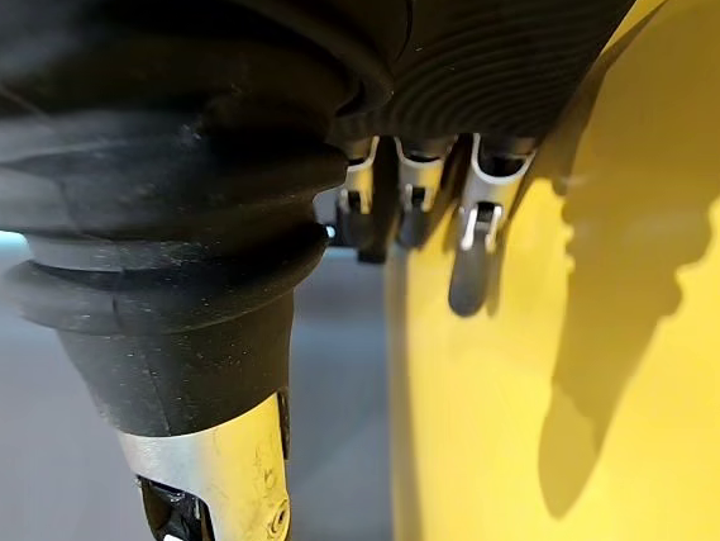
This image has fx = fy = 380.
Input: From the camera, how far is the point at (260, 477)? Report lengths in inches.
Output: It's 2.5 in away.
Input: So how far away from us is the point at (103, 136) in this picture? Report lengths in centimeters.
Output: It's 3.9 cm away.
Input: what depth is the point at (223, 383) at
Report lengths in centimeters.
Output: It's 5.6 cm away.
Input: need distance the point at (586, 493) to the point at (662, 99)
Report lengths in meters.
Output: It comes to 0.096 m.
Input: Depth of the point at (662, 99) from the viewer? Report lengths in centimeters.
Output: About 6.7 cm from the camera.
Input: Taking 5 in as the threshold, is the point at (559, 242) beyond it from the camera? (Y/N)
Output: N
